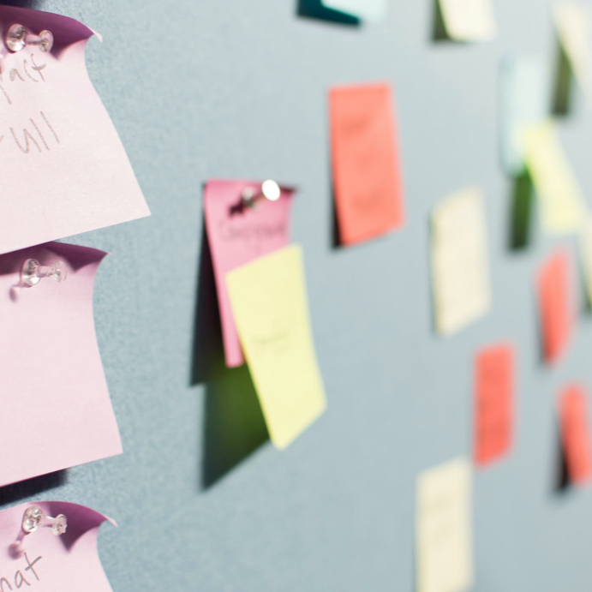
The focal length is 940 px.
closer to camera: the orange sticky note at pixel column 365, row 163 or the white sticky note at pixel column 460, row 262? orange sticky note
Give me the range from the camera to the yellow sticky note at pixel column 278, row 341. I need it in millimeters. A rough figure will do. 396
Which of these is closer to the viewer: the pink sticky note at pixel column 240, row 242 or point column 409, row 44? pink sticky note at pixel column 240, row 242
